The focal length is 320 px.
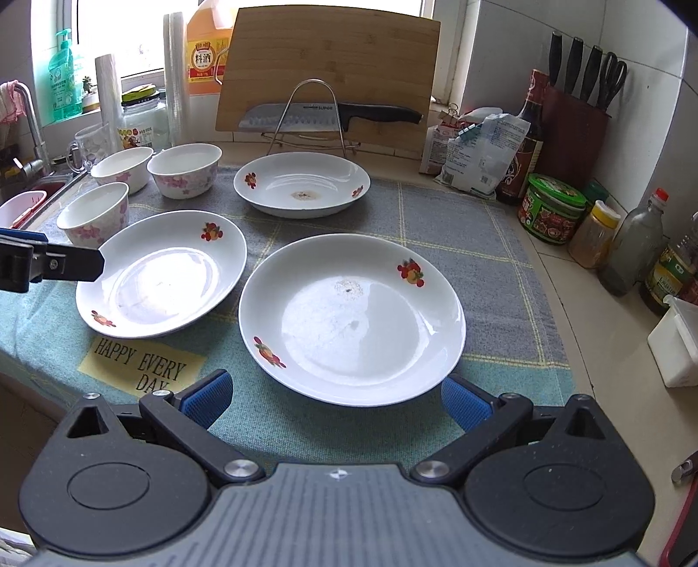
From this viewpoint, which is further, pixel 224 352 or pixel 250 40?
pixel 250 40

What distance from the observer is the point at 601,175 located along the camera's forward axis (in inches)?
15.30

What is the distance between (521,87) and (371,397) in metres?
0.587

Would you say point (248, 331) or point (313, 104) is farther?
point (313, 104)

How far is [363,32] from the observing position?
390mm

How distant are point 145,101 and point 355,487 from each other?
0.668 meters

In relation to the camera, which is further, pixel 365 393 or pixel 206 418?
pixel 365 393

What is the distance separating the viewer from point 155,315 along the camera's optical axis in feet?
0.847

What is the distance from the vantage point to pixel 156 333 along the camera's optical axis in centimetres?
21.2

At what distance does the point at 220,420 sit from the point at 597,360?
0.370 metres

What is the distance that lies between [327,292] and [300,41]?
0.432 metres

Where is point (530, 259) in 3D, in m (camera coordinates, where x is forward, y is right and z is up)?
(0.379, 0.257, 0.053)

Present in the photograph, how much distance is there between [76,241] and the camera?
0.287 metres

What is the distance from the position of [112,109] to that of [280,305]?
602mm

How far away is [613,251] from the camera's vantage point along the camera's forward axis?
34.2 centimetres

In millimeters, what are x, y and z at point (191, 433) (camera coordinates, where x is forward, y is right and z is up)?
(66, -35, -32)

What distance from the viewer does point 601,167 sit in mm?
385

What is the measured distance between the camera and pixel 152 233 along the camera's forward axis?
31.7 centimetres

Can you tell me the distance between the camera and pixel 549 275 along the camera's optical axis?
0.360m

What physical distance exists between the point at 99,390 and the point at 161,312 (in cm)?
9.1

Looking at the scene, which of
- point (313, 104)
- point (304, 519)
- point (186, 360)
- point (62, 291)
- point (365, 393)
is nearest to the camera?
point (304, 519)

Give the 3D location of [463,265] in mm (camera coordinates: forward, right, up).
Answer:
(350, 142, 38)

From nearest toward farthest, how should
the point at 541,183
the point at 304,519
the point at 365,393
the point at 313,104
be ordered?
1. the point at 304,519
2. the point at 365,393
3. the point at 541,183
4. the point at 313,104
